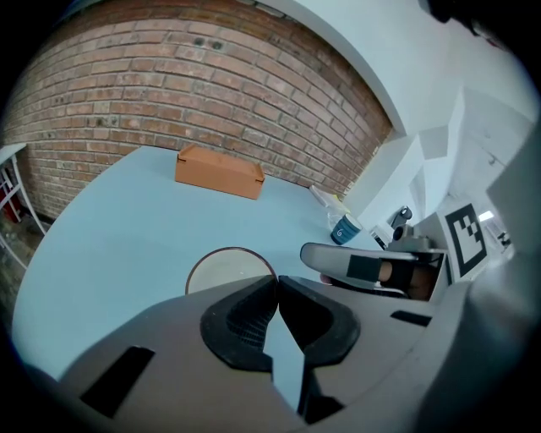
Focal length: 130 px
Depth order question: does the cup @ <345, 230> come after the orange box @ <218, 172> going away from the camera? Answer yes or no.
yes
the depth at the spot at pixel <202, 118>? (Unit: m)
approximately 0.380 m
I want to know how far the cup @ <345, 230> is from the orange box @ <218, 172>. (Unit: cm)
approximately 40.5 cm
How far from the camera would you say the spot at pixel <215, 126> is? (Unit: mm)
approximately 415 mm
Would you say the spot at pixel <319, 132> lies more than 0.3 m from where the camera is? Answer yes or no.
yes
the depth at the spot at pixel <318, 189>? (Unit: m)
approximately 0.740 m
